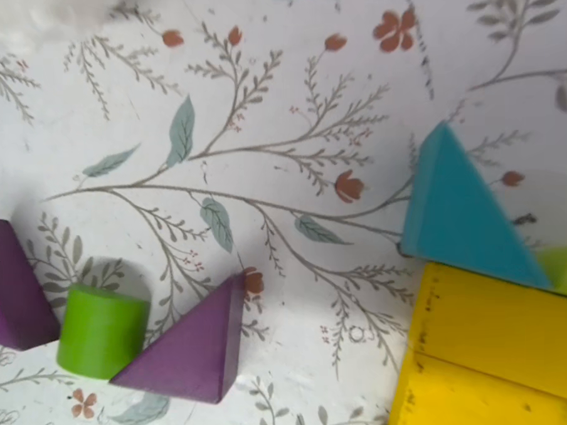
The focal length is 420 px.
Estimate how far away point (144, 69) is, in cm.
18.7
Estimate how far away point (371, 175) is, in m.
0.166
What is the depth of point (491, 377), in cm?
14.1
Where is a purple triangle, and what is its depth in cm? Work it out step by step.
Pixel: (187, 363)
Edges: (174, 325), (229, 387)
Span in the image = sqrt((229 - 174)**2 + (387 - 325)**2) = 83 px
Physical span ~ 2.8 cm
Depth = focal length * physical span / span in the image = 420 * 2.8 / 83 = 14.2 cm
